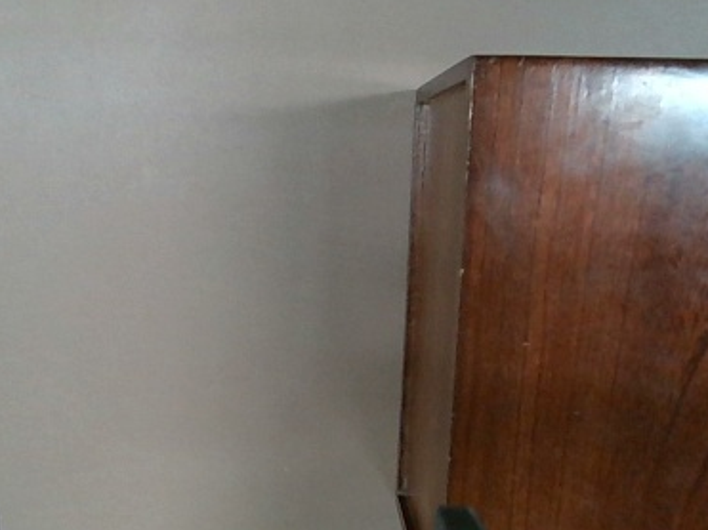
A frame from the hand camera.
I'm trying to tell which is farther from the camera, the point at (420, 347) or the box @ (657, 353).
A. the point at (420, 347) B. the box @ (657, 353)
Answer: A. the point at (420, 347)
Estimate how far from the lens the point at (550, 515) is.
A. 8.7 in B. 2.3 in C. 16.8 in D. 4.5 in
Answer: C. 16.8 in
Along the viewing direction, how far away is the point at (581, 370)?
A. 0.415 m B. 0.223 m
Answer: A. 0.415 m
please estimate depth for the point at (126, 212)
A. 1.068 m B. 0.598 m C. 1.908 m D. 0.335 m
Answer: B. 0.598 m
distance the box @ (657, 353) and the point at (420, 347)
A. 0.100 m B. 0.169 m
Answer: B. 0.169 m
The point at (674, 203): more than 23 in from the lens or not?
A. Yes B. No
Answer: B. No
